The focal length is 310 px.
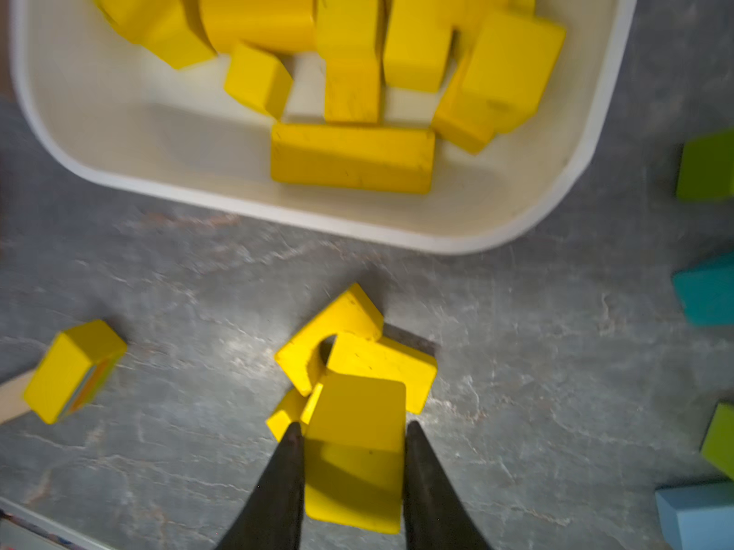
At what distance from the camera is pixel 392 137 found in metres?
0.163

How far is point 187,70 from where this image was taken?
182mm

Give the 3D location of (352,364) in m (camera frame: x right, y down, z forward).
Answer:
(-0.009, 0.049, 0.183)

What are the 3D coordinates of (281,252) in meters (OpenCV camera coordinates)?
(-0.055, -0.014, 0.194)

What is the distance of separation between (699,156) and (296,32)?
0.208 meters

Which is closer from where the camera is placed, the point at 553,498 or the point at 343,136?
the point at 343,136

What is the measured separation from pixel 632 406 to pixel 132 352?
0.320 metres

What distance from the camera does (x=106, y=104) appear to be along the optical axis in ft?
0.519

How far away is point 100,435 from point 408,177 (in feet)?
0.919

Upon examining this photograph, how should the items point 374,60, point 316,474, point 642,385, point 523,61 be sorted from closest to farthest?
point 316,474, point 523,61, point 374,60, point 642,385

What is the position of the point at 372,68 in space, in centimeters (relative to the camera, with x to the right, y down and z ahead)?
(0.2, -10.0, 15.9)

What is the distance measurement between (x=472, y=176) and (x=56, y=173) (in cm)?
27.7

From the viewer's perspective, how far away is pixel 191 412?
0.213 m

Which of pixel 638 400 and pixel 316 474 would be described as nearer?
pixel 316 474

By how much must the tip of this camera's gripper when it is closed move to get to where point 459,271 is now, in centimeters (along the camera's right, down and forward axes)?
(6.0, -5.1, 9.1)

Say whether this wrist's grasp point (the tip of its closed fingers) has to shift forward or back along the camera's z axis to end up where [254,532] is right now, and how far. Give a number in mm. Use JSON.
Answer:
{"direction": "back", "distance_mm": 37}

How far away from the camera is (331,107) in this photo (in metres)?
0.164

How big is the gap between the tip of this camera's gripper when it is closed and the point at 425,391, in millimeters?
94

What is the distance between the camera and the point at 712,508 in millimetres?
178

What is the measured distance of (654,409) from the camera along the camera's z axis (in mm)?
188

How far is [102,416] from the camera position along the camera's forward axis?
220 millimetres

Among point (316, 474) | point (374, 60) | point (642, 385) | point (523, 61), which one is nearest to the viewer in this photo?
point (316, 474)

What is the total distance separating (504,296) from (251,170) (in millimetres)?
168

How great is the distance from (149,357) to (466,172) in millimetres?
238

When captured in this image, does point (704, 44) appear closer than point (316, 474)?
No

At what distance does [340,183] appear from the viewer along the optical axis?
0.559ft

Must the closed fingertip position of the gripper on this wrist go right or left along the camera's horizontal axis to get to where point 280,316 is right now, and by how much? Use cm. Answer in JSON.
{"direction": "left", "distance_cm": 5.1}
